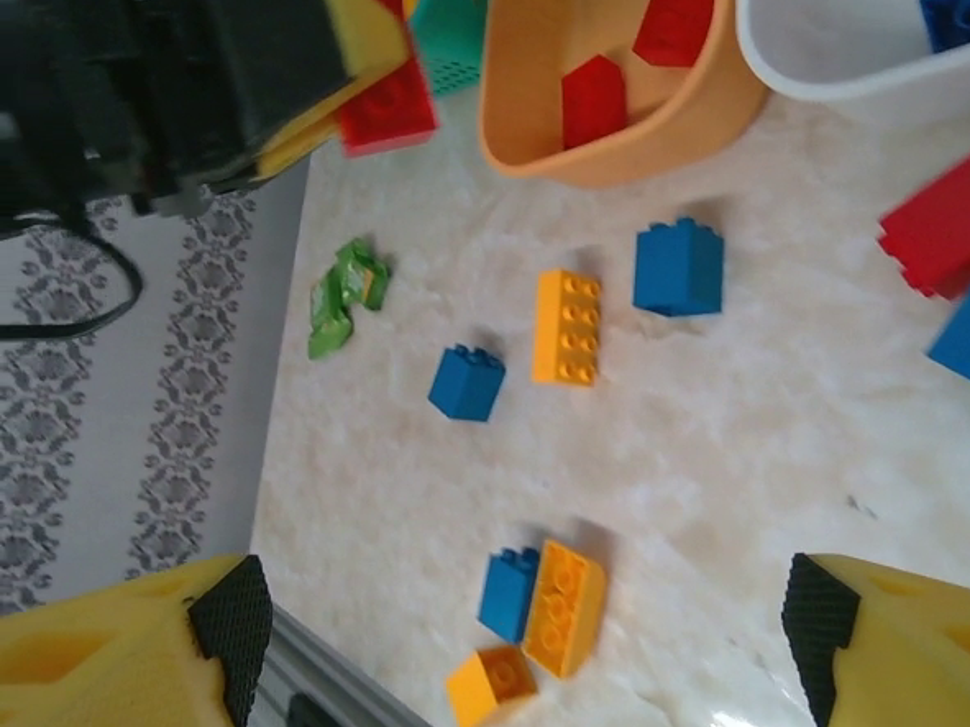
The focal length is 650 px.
- Which has less clearance from the photo's bottom edge, the orange-yellow lego @ x=494, y=680 or the blue brick @ x=680, y=258?
= the orange-yellow lego
- Suppose the orange-yellow lego @ x=494, y=680 is rotated so it points at the blue brick @ x=680, y=258. Does it then point right or left in the camera's view?
= right
- From the camera's view, is the claim 'the blue brick @ x=680, y=258 is not right of the orange-yellow lego @ x=494, y=680' mistaken?
= yes
